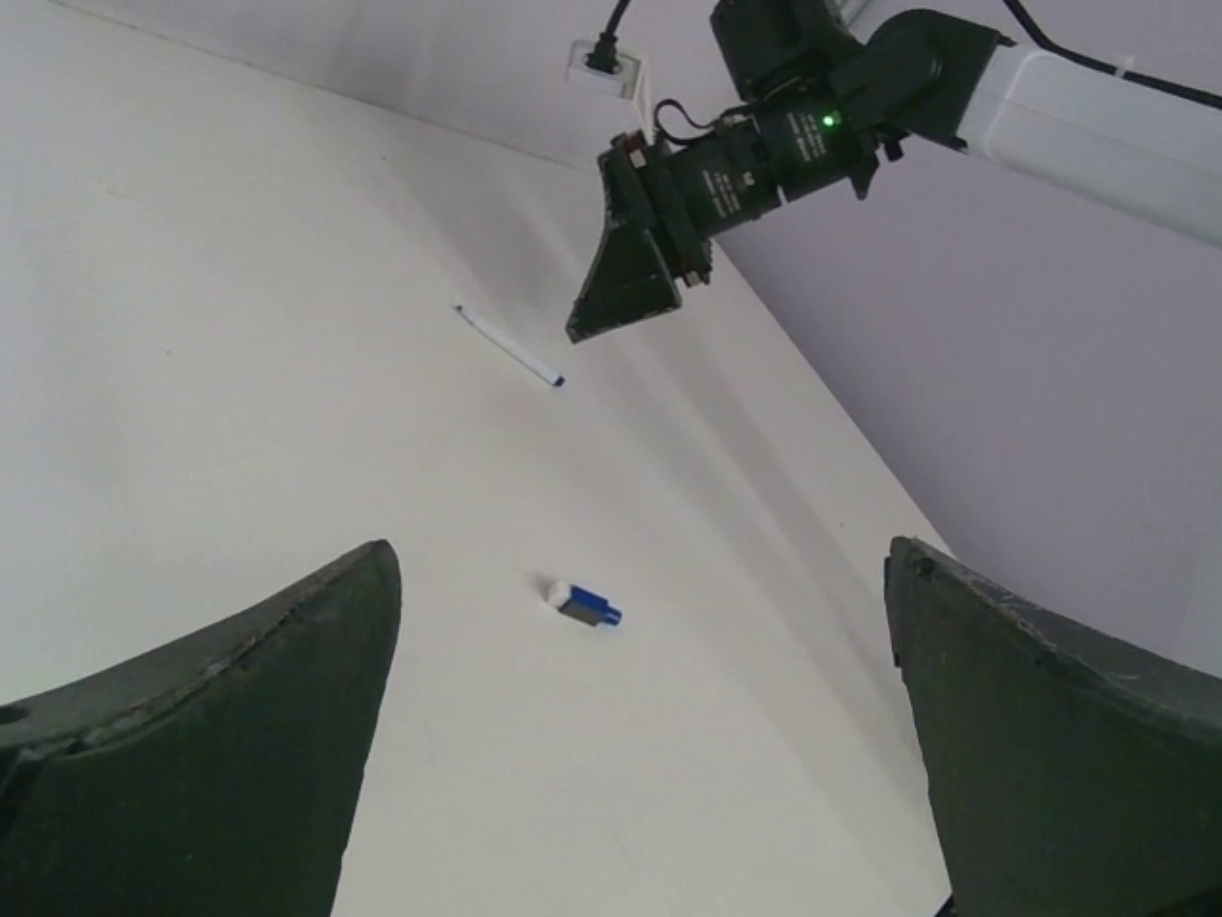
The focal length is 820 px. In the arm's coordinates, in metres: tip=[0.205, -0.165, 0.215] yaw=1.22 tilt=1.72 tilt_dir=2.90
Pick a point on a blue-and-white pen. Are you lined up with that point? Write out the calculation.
Blue-and-white pen: pixel (487, 329)
Where the gripper would land if lowered straight down: below the image
Error right in the image ≈ 0.016 m
Error up in the image ≈ 0.379 m
Image right, in the arm's axes = (cos(yaw), sin(yaw)) = (cos(1.22), sin(1.22)) = (0.344, 0.939)
Image up, in the arm's axes = (-sin(yaw), cos(yaw)) = (-0.939, 0.344)
Move = error right · image right + error up · image up = 0.016 · (0.344, 0.939) + 0.379 · (-0.939, 0.344) = (-0.350, 0.145) m
New position = tip + move = (0.205, -0.165) + (-0.350, 0.145) = (-0.145, -0.020) m
Distance to move = √((-0.350)² + 0.145²) = 0.379 m
Lined up (within 0.02 m)? 0.379 ≥ 0.02, so no
